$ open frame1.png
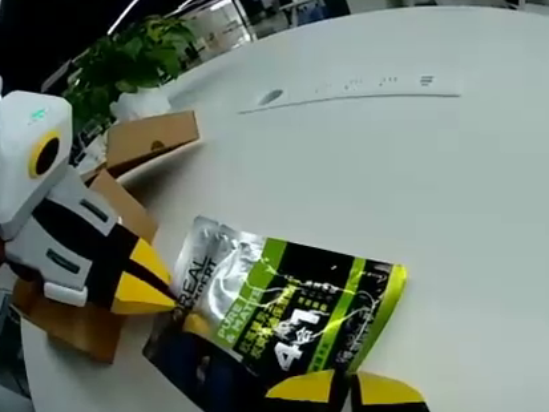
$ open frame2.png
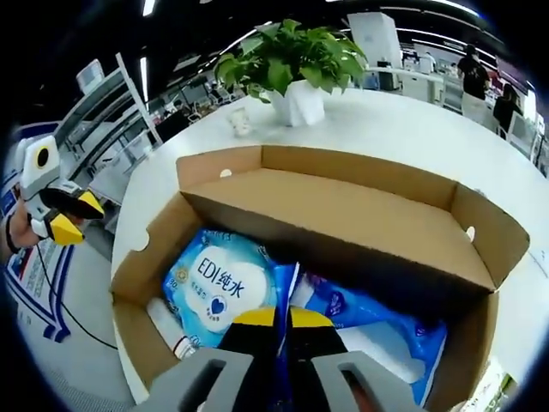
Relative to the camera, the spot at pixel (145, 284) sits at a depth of 160 mm.
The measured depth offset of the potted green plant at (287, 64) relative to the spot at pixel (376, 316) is 179 mm.
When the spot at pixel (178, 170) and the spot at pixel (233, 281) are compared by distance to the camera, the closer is the spot at pixel (233, 281).
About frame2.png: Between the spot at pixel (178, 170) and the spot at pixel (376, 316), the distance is 226 mm.
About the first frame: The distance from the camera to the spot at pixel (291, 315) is 137 mm.
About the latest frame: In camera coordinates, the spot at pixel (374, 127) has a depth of 352 mm.
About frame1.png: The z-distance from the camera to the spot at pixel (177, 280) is 195 mm.
